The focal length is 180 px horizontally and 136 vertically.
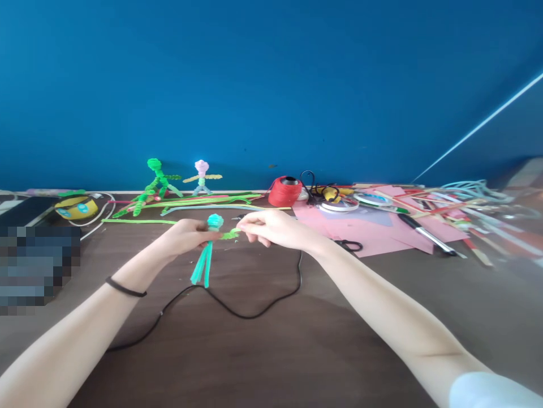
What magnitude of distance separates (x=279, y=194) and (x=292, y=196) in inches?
1.27

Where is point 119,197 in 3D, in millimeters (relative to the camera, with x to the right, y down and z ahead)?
(-382, -22, 388)

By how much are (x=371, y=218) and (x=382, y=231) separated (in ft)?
0.158

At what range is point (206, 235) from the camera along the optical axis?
0.248 meters

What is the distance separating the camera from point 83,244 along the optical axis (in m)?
0.271

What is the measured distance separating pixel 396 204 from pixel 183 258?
0.568 m

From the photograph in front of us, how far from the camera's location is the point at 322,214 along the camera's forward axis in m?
0.492

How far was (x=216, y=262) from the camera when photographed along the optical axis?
31.0 cm

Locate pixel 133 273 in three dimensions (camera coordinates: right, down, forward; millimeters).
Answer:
(-155, 105, 175)

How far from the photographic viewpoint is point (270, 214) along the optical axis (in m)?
0.254

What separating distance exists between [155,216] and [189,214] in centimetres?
7.5

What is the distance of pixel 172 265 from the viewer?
28.8 centimetres

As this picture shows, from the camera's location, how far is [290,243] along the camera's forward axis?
233mm

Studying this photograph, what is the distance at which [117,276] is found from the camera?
0.548 ft

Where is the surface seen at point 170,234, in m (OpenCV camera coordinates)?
(-0.136, 0.055, 0.221)

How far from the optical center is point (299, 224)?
240mm
